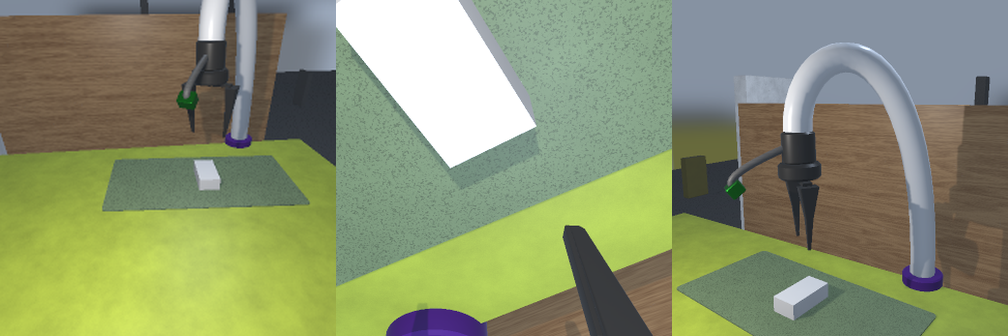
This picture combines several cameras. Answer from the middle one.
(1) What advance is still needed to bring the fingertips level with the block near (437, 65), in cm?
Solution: 9.6 cm
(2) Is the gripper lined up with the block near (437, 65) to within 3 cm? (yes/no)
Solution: Yes
